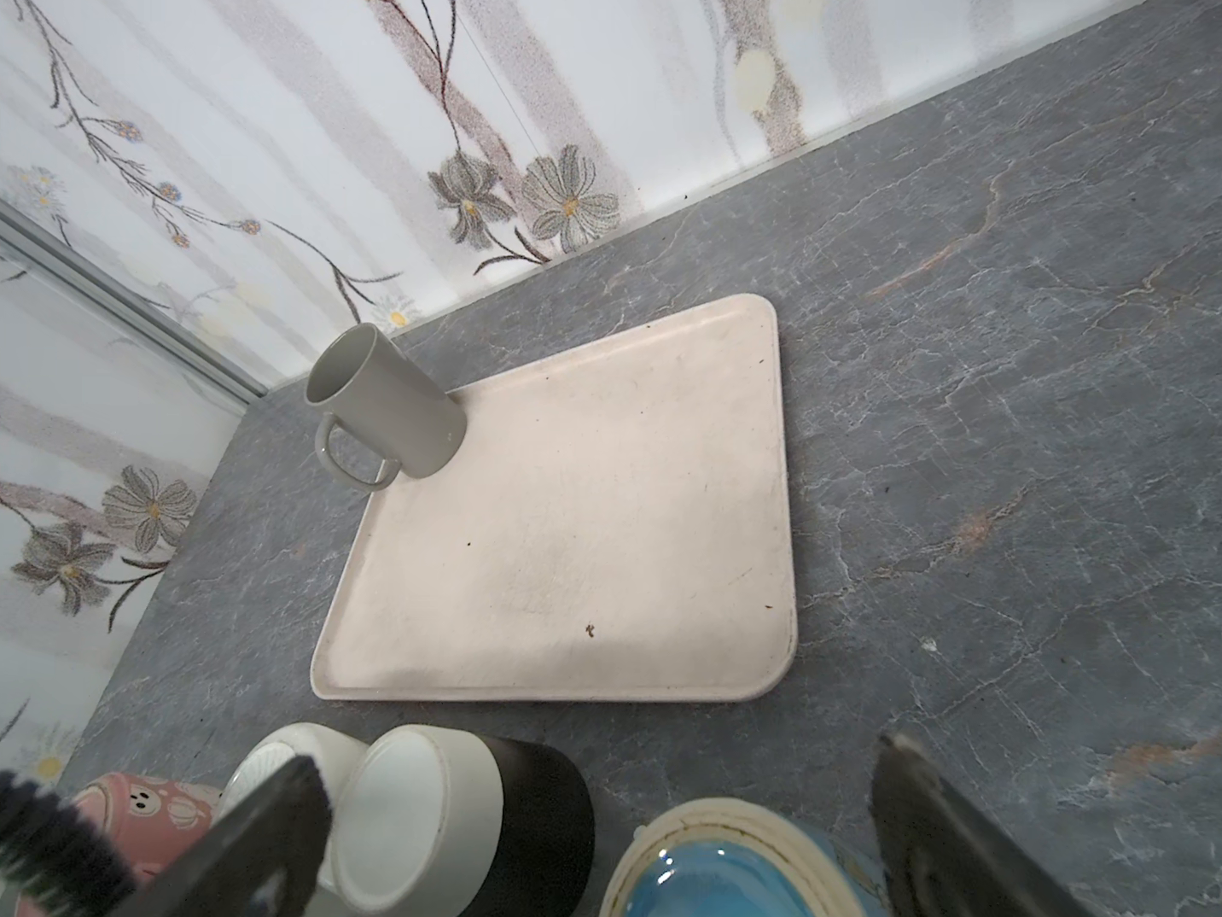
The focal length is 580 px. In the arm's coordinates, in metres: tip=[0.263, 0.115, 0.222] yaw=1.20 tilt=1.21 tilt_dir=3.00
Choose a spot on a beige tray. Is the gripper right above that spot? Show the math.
Beige tray: at (583, 566)
Spot straight below the gripper: (773, 856)
Gap right in the image ~ -0.128 m
Gap up in the image ~ 0.171 m
Image right, in the arm's axes = (cos(yaw), sin(yaw)) = (cos(1.20), sin(1.20)) = (0.362, 0.932)
Image up, in the arm's axes = (-sin(yaw), cos(yaw)) = (-0.932, 0.362)
Move = gap right * image right + gap up * image up = -0.128 * (0.362, 0.932) + 0.171 * (-0.932, 0.362) = (-0.206, -0.057) m
Target = tip + move = (0.263, 0.115) + (-0.206, -0.057) = (0.057, 0.058) m
Length of the move = sqrt((-0.206)**2 + (-0.057)**2) = 0.214 m
Lined up (within 0.02 m)? 0.214 >= 0.02, so no
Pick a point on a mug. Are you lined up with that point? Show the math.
Mug: at (372, 395)
Spot straight below the gripper: (773, 856)
Gap right in the image ~ -0.263 m
Gap up in the image ~ 0.306 m
Image right, in the arm's axes = (cos(yaw), sin(yaw)) = (cos(1.20), sin(1.20)) = (0.362, 0.932)
Image up, in the arm's axes = (-sin(yaw), cos(yaw)) = (-0.932, 0.362)
Move = gap right * image right + gap up * image up = -0.263 * (0.362, 0.932) + 0.306 * (-0.932, 0.362) = (-0.380, -0.134) m
Target = tip + move = (0.263, 0.115) + (-0.380, -0.134) = (-0.117, -0.019) m
Length of the move = sqrt((-0.380)**2 + (-0.134)**2) = 0.403 m
Lined up (within 0.02 m)? 0.403 >= 0.02, so no
